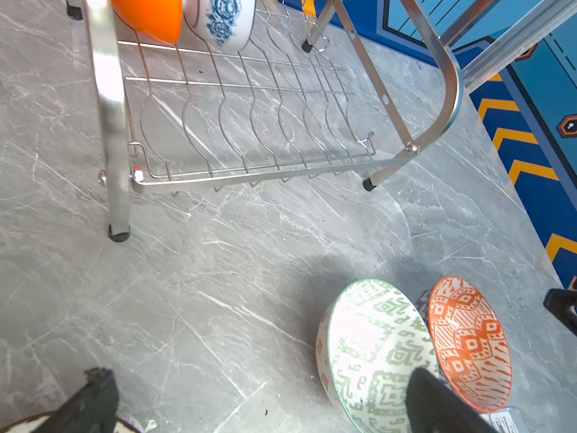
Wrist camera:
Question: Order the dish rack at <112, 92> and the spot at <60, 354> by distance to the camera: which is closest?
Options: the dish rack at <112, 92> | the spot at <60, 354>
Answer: the dish rack at <112, 92>

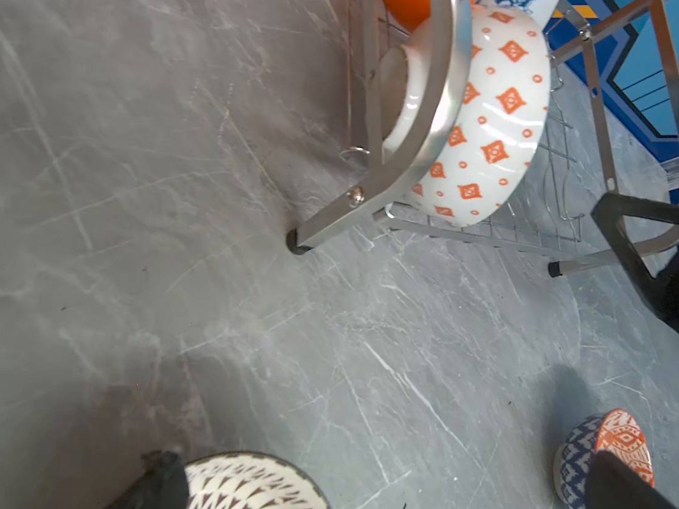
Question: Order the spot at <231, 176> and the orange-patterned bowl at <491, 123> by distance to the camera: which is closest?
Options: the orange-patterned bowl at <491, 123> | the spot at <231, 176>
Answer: the orange-patterned bowl at <491, 123>

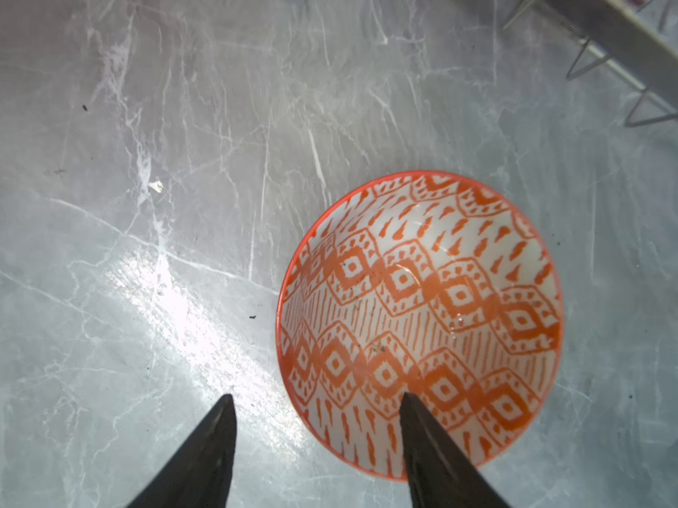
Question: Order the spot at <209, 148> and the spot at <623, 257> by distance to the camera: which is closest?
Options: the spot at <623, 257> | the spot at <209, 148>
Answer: the spot at <209, 148>

